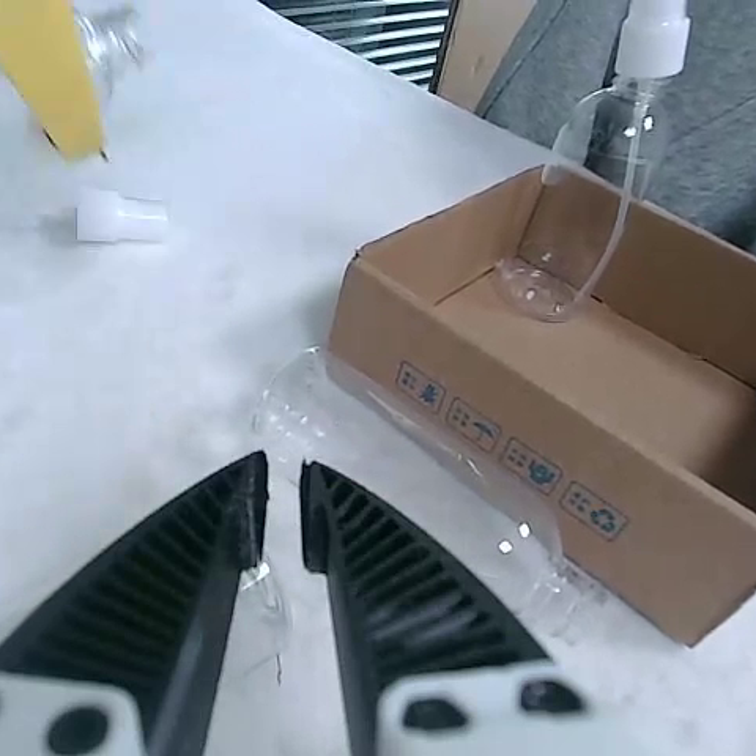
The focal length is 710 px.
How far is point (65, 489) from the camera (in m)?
0.222
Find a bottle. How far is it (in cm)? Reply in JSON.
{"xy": [613, 137], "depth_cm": 27.9}
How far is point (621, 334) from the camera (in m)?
0.321
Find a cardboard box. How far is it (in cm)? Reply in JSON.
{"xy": [649, 413], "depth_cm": 28.8}
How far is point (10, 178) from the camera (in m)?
0.341
